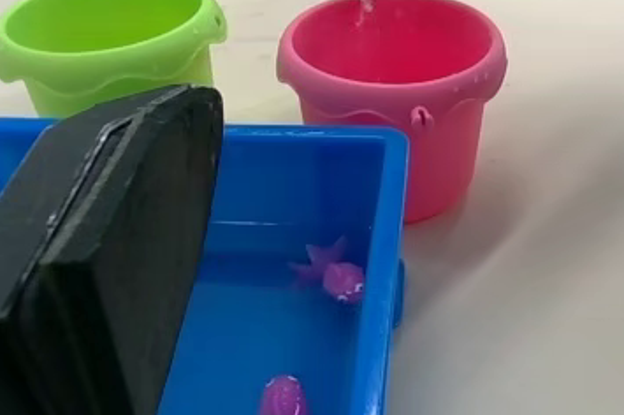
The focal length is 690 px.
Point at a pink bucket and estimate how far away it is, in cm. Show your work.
Position in the image: (377, 67)
Endpoints: (328, 2), (477, 149)
Size in pixels = √((477 − 328)² + (149 − 2)²) = 209 px
Actual size ≈ 11.3 cm
Distance from the camera = focal length × actual size ÷ size in pixels = 690 × 11.3 ÷ 209 = 37.3 cm
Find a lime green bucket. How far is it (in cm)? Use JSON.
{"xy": [130, 48], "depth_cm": 32.7}
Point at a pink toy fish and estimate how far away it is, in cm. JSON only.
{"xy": [283, 414], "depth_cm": 24.2}
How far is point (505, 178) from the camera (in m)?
0.385
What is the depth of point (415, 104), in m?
0.299
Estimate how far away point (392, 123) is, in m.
0.300
